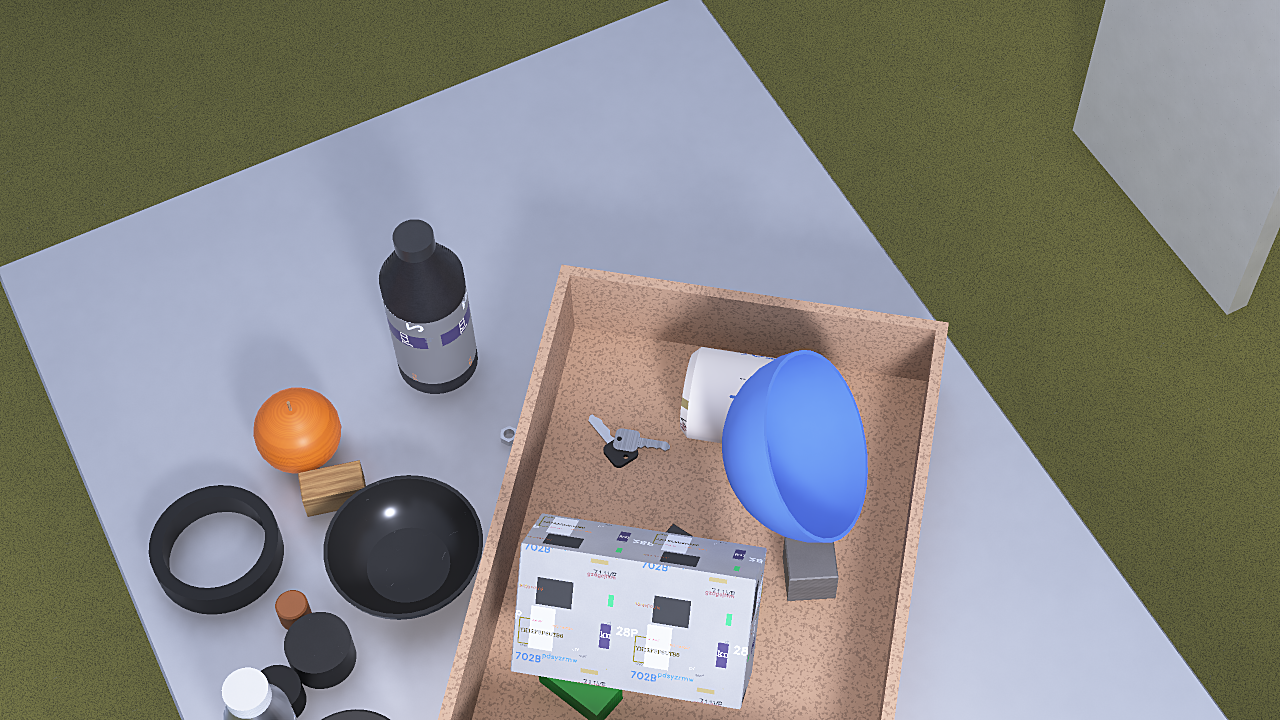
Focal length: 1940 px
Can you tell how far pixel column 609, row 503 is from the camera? 1.47 meters
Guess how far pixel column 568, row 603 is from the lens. 1.31 meters
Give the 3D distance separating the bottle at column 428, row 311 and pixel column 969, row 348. 1.34 meters
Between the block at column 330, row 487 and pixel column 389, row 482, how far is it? 0.05 meters
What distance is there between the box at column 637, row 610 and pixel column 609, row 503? 0.18 meters
